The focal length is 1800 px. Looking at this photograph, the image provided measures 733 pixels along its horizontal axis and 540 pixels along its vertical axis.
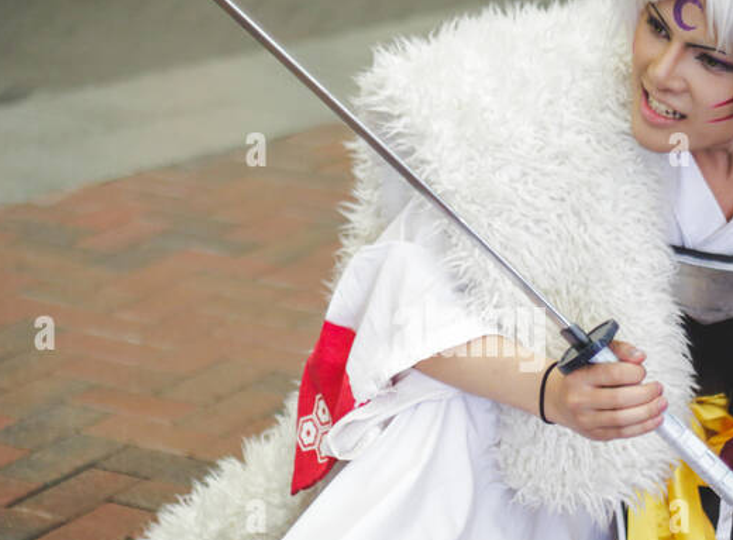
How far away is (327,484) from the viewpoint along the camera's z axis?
9.06 feet

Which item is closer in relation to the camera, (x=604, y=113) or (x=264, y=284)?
(x=604, y=113)

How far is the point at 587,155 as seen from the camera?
2630 millimetres

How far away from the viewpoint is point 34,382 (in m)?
4.11

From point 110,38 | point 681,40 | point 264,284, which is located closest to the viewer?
point 681,40

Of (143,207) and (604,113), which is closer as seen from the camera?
(604,113)

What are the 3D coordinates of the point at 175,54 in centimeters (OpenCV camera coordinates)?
(-67, -76, 651)

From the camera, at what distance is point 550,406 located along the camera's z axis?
252 cm

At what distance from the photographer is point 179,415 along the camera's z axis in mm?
3962

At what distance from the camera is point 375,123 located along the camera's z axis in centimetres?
270

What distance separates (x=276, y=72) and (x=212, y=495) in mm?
3413

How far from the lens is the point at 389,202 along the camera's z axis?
9.15 feet

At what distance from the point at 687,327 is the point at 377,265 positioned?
55 centimetres

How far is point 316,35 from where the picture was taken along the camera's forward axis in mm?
6599

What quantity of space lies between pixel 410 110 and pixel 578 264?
332 mm

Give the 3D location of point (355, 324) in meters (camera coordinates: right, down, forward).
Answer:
(-0.02, 0.09, 2.80)

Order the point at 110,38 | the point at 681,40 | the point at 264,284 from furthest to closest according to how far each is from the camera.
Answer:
the point at 110,38, the point at 264,284, the point at 681,40

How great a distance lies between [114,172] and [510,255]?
303 cm

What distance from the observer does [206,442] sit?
383 centimetres

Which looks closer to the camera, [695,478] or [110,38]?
[695,478]

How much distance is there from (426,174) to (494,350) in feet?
0.91

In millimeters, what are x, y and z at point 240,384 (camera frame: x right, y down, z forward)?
(-285, 259, 4101)

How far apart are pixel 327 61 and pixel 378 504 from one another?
3.82m
